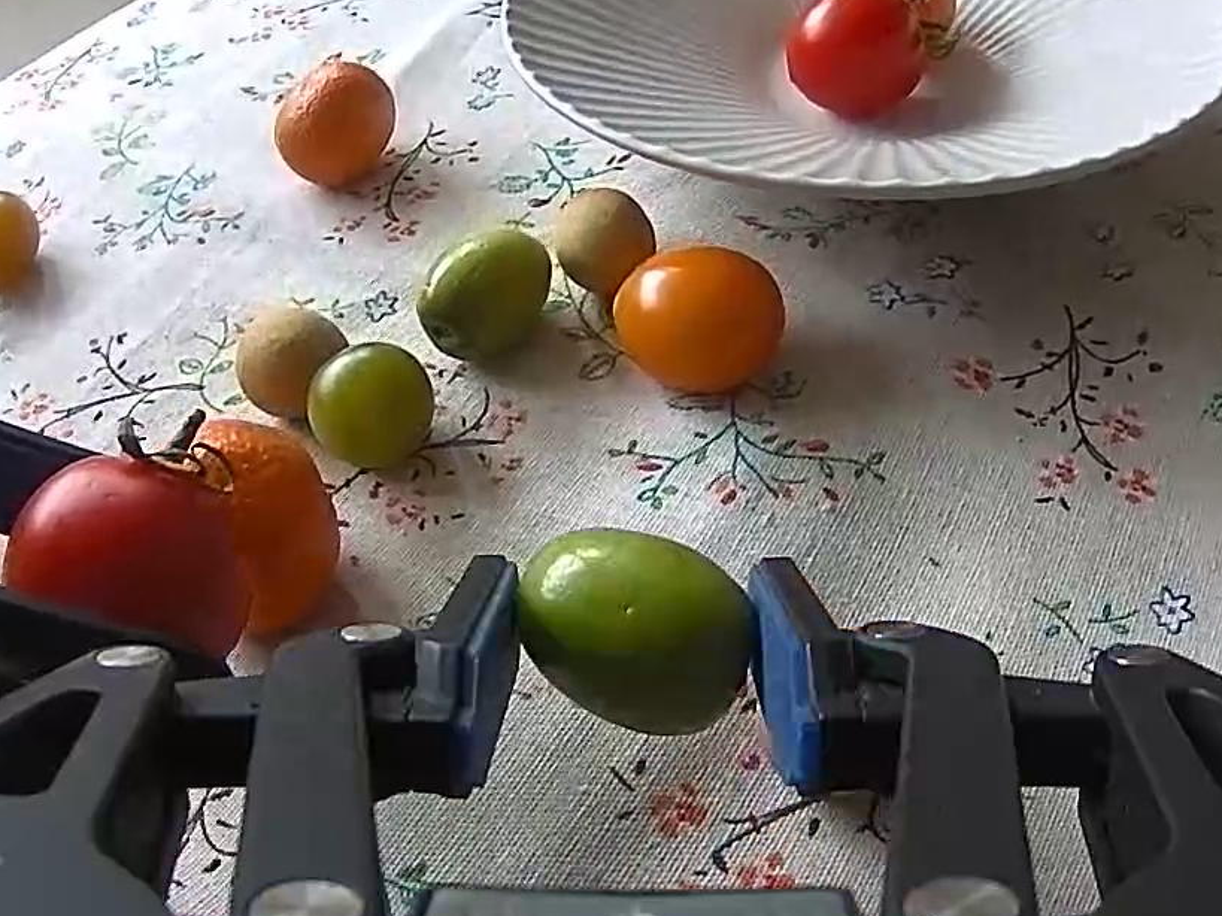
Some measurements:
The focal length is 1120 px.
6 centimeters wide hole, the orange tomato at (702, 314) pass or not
yes
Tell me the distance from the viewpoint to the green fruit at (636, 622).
13.4 centimeters
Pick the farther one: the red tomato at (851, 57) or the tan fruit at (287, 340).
the red tomato
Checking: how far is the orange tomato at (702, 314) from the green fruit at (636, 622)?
10.3 centimeters
